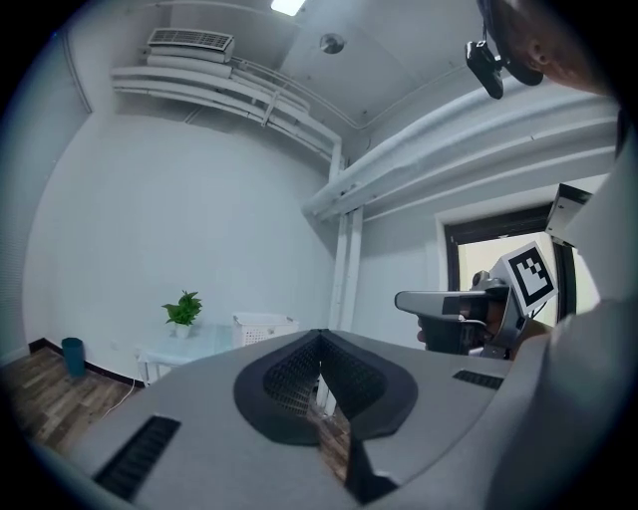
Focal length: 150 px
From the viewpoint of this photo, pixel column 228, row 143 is 1.23 meters away.
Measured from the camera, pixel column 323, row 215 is 1.65 meters away.
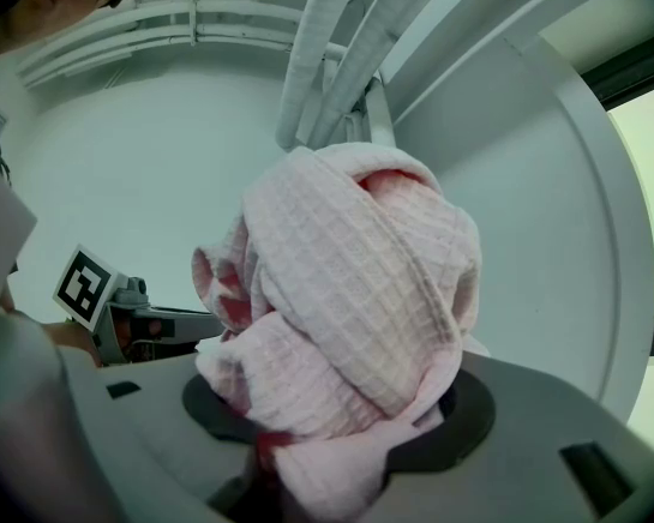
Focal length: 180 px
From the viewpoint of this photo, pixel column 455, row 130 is 0.51 meters away.
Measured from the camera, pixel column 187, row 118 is 0.97 meters away.
